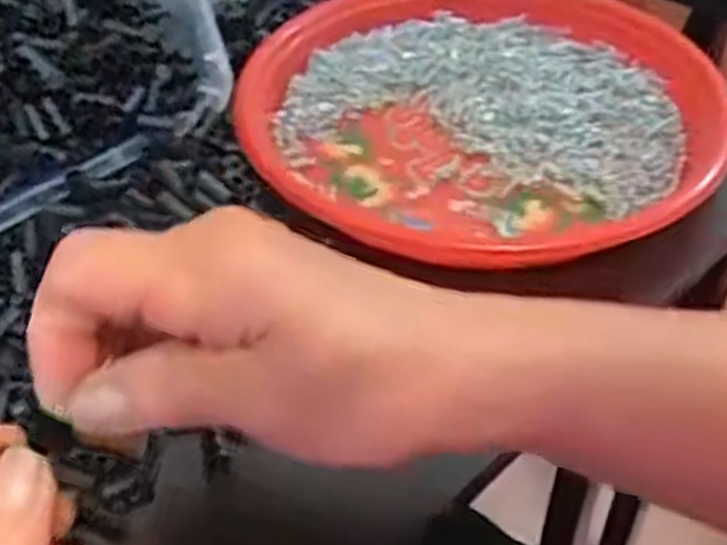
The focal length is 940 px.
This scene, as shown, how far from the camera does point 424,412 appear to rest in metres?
0.25

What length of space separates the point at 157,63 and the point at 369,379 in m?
0.26

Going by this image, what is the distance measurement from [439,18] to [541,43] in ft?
0.20

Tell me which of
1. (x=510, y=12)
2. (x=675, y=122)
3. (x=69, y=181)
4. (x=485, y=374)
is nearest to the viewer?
(x=485, y=374)

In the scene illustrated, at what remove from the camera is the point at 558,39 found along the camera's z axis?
538mm

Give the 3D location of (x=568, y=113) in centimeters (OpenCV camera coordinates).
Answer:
(10.5, -8.2, 48.9)

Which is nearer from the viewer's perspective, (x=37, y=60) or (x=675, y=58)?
(x=37, y=60)

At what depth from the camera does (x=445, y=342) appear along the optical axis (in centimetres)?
25.1

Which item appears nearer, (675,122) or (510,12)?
(675,122)

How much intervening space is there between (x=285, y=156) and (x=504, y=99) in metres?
0.12

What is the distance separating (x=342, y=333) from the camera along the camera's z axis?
9.46 inches

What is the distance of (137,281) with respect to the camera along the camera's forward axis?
0.786 feet

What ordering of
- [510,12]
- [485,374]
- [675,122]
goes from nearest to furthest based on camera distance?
[485,374]
[675,122]
[510,12]

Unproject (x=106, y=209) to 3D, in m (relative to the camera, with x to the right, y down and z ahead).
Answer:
(-0.115, -0.028, 0.416)

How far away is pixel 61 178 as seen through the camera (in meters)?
0.42

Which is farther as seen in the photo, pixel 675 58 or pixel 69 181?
pixel 675 58

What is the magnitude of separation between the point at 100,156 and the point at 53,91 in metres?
0.04

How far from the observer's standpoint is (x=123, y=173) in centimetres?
42.8

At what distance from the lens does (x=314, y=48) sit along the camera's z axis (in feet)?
1.74

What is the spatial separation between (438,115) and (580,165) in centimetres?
8.3

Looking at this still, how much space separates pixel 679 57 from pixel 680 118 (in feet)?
0.16

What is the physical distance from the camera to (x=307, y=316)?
0.782 feet

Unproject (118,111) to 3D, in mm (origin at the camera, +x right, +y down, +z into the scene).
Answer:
(-113, -74, 431)
